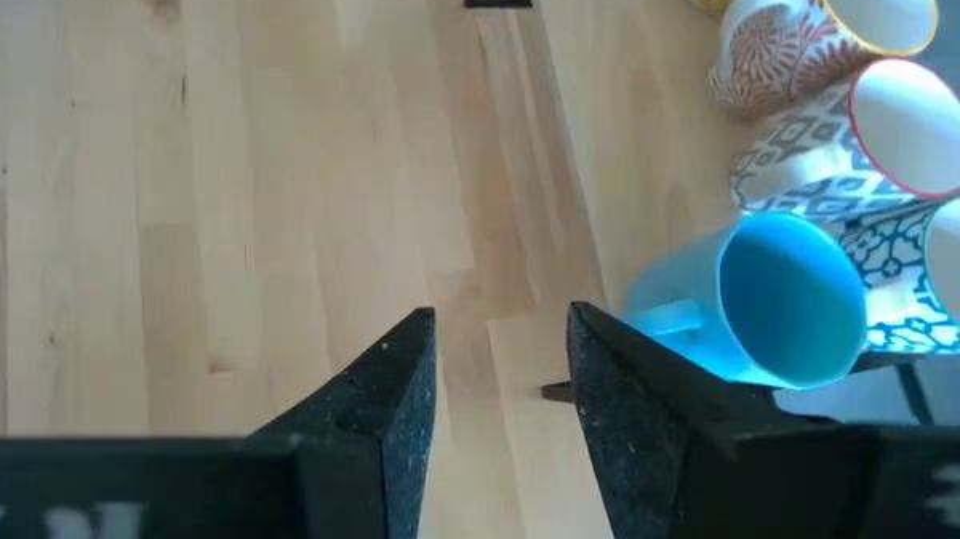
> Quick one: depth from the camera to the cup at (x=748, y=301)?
About 31.3 centimetres.
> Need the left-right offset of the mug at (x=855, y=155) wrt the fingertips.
Right: 20.9 centimetres.
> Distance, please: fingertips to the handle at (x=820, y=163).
About 27.2 centimetres.
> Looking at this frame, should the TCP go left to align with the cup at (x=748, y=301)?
No.
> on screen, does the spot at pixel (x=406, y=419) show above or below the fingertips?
Below.
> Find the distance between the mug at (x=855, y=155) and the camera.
About 27.7 centimetres.
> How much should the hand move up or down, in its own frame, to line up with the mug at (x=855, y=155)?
Up: 0.6 centimetres.
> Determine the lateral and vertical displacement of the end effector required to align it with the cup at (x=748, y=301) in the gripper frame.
Right: 17.1 centimetres, down: 8.3 centimetres.
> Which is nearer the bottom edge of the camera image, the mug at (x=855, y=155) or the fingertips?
The fingertips.
